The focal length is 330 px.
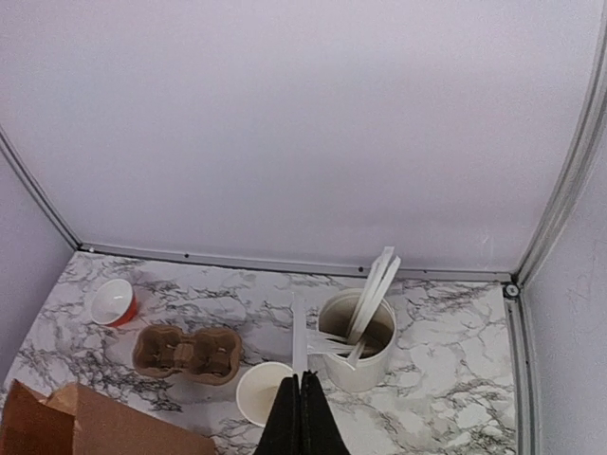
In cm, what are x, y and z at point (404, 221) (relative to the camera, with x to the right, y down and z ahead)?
(18.8, -0.6, 54.7)

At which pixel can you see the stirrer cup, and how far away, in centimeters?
(365, 374), 40.8 centimeters

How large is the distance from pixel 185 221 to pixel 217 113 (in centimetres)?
29.1

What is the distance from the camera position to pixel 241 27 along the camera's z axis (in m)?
0.364

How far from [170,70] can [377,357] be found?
0.489 m

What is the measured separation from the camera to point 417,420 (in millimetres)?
419

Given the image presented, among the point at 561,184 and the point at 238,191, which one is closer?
the point at 561,184

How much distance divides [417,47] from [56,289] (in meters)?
0.997

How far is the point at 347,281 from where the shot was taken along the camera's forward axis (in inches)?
24.79

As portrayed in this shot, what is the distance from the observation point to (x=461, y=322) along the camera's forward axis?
0.517m

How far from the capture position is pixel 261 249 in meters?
0.688

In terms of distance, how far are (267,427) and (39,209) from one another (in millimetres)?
1010

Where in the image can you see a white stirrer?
(299, 332)

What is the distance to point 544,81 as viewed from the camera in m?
0.311

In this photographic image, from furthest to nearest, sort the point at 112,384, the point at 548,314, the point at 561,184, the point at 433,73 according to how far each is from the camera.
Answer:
the point at 112,384
the point at 548,314
the point at 561,184
the point at 433,73

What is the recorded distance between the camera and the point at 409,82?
1.226 ft

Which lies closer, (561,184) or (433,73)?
(433,73)

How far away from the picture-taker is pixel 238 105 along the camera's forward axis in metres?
0.452

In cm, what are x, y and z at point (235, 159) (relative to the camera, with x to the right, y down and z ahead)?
(-9.9, -10.8, 52.7)
